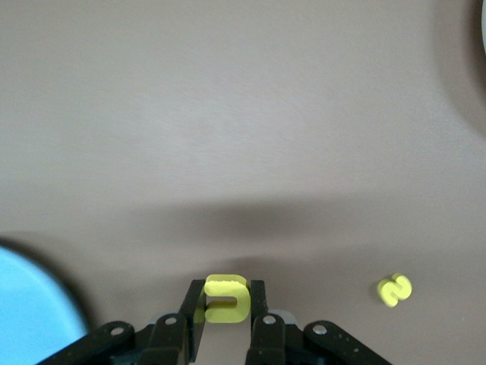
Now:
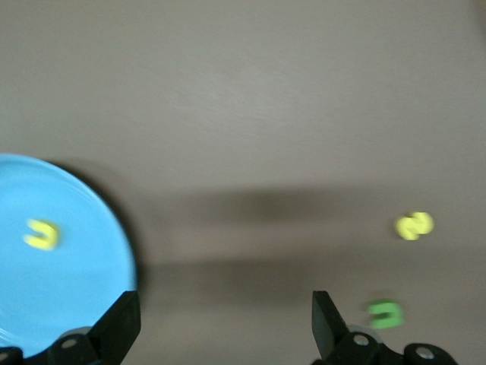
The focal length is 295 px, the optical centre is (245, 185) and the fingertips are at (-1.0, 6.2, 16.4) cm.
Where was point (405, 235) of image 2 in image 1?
[387, 301]
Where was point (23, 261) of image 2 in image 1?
out of view
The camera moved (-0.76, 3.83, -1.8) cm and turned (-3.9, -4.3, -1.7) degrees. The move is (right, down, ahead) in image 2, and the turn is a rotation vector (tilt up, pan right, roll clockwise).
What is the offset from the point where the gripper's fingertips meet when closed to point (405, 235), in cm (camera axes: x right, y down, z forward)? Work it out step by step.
Match in image 1: (387, 301)
Lens distortion: small
With the camera's turn undone = (387, 301) rotated by (3.9, 4.3, 1.7) degrees = (408, 287)
Parallax in y = 287 - 235 = 52 px
Pixels from centre = 287 - 185 = 102 px
Depth = (focal length · move down - pixels from centre · move ahead) / parallax = (295 · 3.83 - 102 · (-1.8)) / 52 = (1129.85 - (-183.6)) / 52 = 1313.45 / 52 = 25.3 cm
Right of the camera = (x - centre x) · depth / focal length = (405 - 245) · 25.3 / 295 = 13.7 cm
Down from the camera = (y - centre y) · depth / focal length = (235 - 185) · 25.3 / 295 = 4.3 cm
Offset = (right, down, depth) - fingertips = (13.7, 4.3, 25.3) - (-1.0, 6.2, 16.4) = (14.7, -1.9, 8.9) cm
Between the fingers? no
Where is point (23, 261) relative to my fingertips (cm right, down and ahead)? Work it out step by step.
Match in image 1: out of view, so can't triangulate
Depth by eye ≈ 26.5 cm
Right of the camera ≈ -20.2 cm
Down from the camera ≈ 6.9 cm
Offset = (right, down, depth) - fingertips = (-20.2, 6.9, 26.5) - (-1.0, 6.2, 16.4) = (-19.2, 0.7, 10.1) cm
Between the fingers? no
